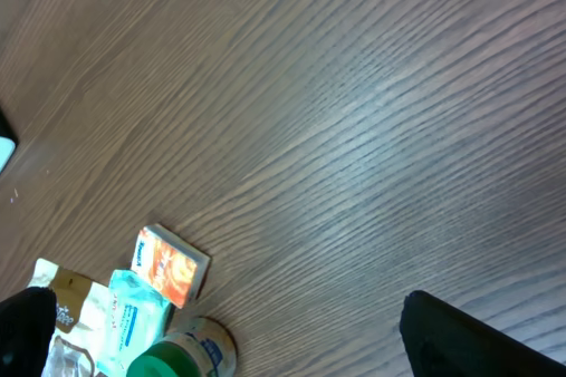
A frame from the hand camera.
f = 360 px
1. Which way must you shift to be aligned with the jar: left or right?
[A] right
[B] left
B
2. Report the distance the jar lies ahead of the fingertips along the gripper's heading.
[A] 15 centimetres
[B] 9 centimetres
A
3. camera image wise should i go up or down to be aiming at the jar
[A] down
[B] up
A
